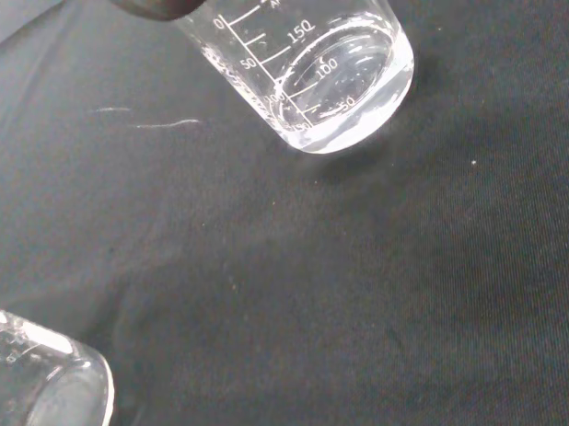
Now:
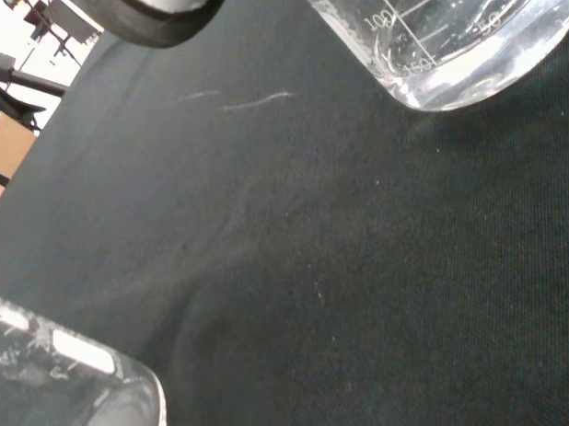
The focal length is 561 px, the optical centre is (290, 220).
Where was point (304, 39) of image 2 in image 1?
[208, 73]
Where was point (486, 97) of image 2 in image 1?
[347, 146]
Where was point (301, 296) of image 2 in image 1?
[219, 288]
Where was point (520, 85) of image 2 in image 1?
[368, 140]
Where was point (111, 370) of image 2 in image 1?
[70, 351]
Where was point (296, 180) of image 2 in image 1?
[210, 197]
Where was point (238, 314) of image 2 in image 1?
[168, 303]
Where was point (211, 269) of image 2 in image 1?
[140, 268]
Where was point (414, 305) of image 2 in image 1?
[300, 292]
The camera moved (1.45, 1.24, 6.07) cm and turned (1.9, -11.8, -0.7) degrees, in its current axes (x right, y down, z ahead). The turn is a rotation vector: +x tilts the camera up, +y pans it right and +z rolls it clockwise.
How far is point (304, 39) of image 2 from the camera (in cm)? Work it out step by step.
Match in image 1: (208, 73)
Lens distortion: small
Without the rotation = (208, 73) rotated by (-1.9, 11.8, 0.7) degrees = (326, 94)
Disparity in y = 94 - 39 = 55 px
Pixels from centre = 94 - 220 = -126 px
Depth = (focal length * move down - pixels from centre * move ahead) / disparity = (561 * 1.24 - (-126) * 6.07) / 55 = (695.64 - (-764.82)) / 55 = 1460.46 / 55 = 26.6 cm
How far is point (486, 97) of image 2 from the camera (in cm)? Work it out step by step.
Match in image 1: (347, 146)
Lens distortion: small
Without the rotation = (347, 146) rotated by (-1.9, 11.8, 0.7) degrees = (468, 164)
Disparity in y = 164 - 97 = 67 px
Pixels from centre = 164 - 220 = -56 px
Depth = (focal length * move down - pixels from centre * move ahead) / disparity = (561 * 1.24 - (-56) * 6.07) / 67 = (695.64 - (-339.92)) / 67 = 1035.56 / 67 = 15.5 cm
